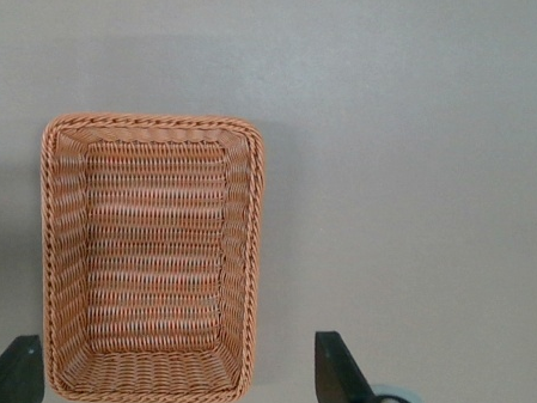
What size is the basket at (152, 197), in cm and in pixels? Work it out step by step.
Actual span ≈ 33.4 cm
Edges: (153, 116), (153, 402)
Apparent span = 402 - 116 = 286 px
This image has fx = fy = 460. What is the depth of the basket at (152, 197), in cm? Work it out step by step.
Depth = focal length · actual span / apparent span = 460 · 33.4 / 286 = 53.7 cm
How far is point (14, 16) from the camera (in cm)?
54.1
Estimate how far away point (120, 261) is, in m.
0.581
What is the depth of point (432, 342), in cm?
60.5
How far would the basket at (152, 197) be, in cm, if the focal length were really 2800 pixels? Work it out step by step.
Depth = focal length · actual span / apparent span = 2800 · 33.4 / 286 = 327.0 cm
